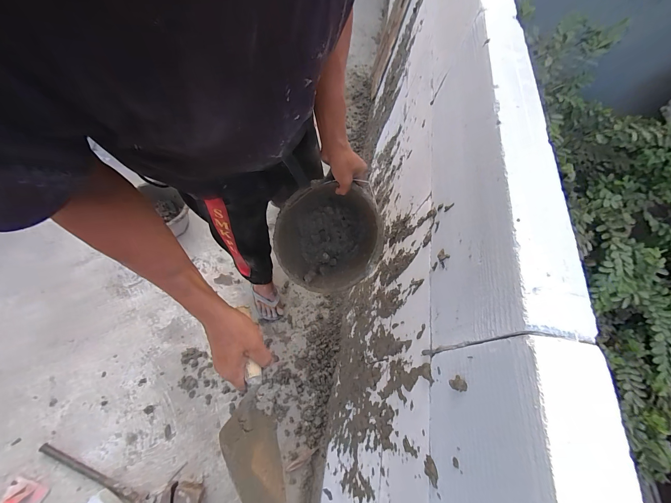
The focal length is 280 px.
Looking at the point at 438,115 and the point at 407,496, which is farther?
the point at 438,115

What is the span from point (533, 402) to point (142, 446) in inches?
51.46

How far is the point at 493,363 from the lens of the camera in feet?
1.010

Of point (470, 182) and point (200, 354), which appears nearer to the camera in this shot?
point (470, 182)

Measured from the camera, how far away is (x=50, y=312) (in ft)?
3.971

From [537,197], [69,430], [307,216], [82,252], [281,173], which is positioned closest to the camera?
[537,197]

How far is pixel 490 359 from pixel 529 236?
143 mm

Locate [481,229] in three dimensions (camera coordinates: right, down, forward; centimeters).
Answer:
(19.3, -2.9, 37.5)

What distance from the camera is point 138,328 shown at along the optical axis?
47.02 inches

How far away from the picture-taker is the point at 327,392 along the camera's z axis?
119.6 cm

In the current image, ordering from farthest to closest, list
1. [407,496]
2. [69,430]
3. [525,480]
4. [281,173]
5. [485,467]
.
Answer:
[69,430]
[281,173]
[407,496]
[485,467]
[525,480]

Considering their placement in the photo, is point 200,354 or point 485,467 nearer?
point 485,467

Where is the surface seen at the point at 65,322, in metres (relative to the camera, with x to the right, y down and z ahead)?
(-1.130, 0.298, 1.190)

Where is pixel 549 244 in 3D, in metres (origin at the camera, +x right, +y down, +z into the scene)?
(0.236, -0.008, 0.313)

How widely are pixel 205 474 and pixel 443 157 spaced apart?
128.3cm

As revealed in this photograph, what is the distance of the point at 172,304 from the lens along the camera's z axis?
1240 mm

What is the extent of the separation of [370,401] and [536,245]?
557 mm

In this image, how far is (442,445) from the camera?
0.364m

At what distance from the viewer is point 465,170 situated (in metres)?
0.454

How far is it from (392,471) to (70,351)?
1.333 metres

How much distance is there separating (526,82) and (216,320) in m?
0.593

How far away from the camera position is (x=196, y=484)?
3.283 ft

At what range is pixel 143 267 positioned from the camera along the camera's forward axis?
0.370m
